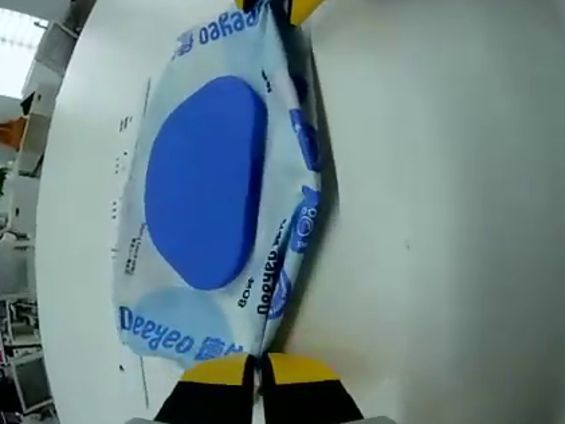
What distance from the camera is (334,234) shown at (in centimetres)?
11.7

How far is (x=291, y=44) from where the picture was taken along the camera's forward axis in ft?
0.42

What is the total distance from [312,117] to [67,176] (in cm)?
42.1

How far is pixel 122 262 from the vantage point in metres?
0.17

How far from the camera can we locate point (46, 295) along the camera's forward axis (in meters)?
0.42

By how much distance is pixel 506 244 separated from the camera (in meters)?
0.08

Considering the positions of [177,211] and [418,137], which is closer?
[418,137]

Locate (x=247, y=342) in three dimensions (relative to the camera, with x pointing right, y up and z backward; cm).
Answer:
(-1.6, -6.1, -12.2)

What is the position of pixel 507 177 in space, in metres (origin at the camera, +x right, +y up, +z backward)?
(0.084, 0.013, -0.080)

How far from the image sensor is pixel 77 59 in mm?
524

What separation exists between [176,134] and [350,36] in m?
0.11

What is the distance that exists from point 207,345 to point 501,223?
14.6cm

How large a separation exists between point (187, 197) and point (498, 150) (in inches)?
5.85

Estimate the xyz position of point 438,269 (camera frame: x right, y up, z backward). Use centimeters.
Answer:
(5.8, -2.0, -9.2)

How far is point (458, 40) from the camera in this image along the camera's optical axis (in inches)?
3.58

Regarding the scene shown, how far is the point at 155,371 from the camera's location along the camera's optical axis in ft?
0.58

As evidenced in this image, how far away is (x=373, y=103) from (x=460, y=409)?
13.3cm

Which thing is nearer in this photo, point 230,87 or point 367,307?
point 367,307

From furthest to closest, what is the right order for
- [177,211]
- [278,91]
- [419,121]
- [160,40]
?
1. [160,40]
2. [177,211]
3. [278,91]
4. [419,121]

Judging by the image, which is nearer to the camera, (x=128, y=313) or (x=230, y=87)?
(x=230, y=87)

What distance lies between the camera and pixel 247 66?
135 mm

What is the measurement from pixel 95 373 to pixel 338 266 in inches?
13.09

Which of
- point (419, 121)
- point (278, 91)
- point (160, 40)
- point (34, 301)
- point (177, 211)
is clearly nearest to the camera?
point (419, 121)
